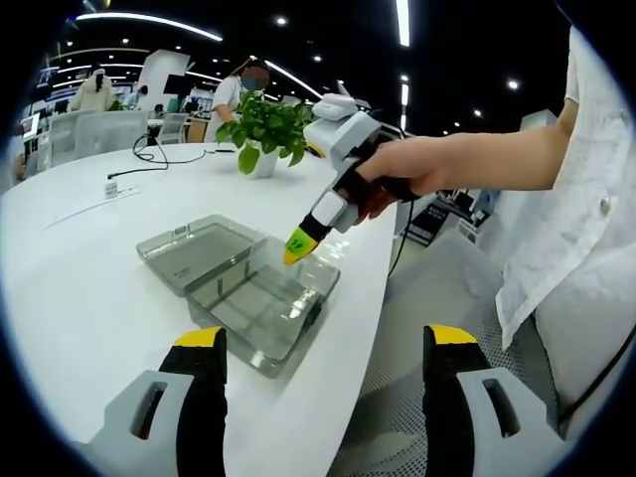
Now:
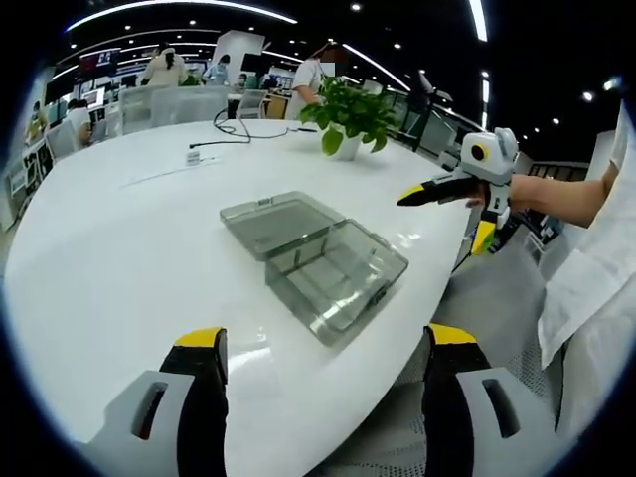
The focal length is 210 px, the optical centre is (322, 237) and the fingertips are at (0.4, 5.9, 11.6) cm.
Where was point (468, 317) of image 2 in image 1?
[414, 314]
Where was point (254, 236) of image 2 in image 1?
[174, 269]
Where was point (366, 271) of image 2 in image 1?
[296, 290]
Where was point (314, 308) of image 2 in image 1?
[247, 341]
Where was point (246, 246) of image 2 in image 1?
[166, 282]
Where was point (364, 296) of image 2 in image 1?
[300, 317]
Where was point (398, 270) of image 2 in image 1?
[331, 282]
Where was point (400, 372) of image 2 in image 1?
[362, 383]
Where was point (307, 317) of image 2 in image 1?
[243, 351]
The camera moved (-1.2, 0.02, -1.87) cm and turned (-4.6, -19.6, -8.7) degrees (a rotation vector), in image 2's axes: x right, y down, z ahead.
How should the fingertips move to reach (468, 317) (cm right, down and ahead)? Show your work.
Match in image 1: (414, 314)
Lens distortion: too large to triangulate
Estimated depth ≈ 23.2 cm
Right of the camera ≈ 21.0 cm
Down from the camera ≈ 11.5 cm
Offset = (right, down, depth) - fingertips = (21.0, 11.5, 23.2) - (0.4, 5.9, 11.6) = (20.6, 5.6, 11.6) cm
Is that point where the fingertips would close? no
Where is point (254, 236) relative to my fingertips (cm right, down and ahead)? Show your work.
Match in image 1: (174, 269)
Lens distortion: too large to triangulate
Estimated depth ≈ 26.9 cm
Right of the camera ≈ -9.0 cm
Down from the camera ≈ -0.2 cm
Offset = (right, down, depth) - fingertips = (-9.0, -0.2, 26.9) - (0.4, 5.9, 11.6) = (-9.4, -6.1, 15.3) cm
Is that point where the fingertips would close? no
